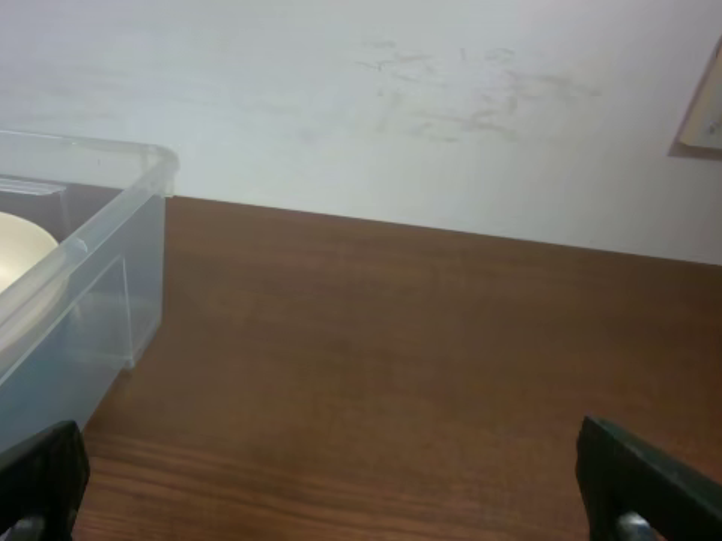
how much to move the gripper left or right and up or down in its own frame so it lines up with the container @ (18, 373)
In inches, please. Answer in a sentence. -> In gripper coordinates, pointing the fingers straight at the container @ (18, 373) calls for a shift of 5.1 in to the left and 2.2 in down.
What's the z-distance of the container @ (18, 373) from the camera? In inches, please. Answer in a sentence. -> Measured from the camera, the container is 8.1 in away.
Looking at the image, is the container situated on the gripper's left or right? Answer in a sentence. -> With the gripper as reference, the container sits to the left.
